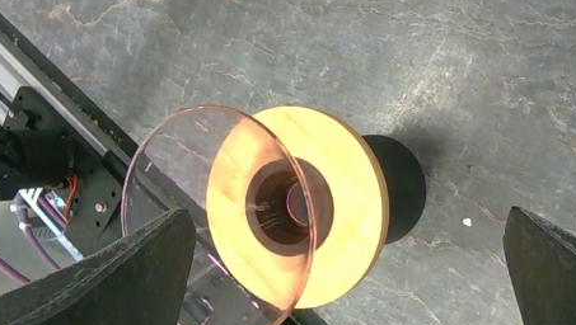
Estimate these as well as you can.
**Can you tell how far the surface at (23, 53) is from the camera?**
68.5cm

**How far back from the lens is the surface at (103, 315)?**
10.2cm

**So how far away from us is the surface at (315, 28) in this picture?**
47.6cm

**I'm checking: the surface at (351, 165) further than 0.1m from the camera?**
yes

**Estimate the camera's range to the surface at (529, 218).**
12.8cm

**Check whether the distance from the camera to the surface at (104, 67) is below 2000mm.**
yes

